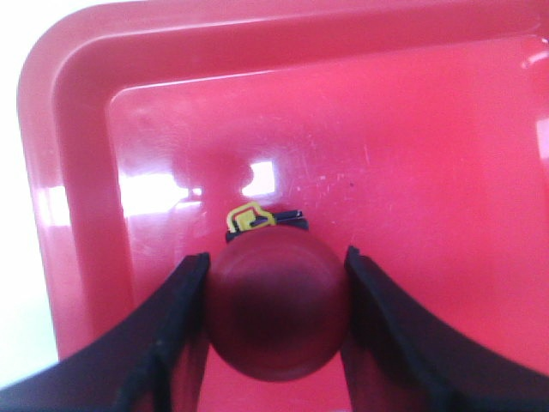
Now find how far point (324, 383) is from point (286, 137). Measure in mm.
Roughly 117 millimetres.

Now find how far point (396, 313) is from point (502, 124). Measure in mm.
Roughly 163 millimetres.

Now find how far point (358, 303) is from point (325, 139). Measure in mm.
Roughly 110 millimetres.

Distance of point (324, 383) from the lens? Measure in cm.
Roughly 20.0 centimetres.

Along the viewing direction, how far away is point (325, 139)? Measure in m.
Roughly 0.201 metres.

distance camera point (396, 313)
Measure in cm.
Roughly 8.6 centimetres.

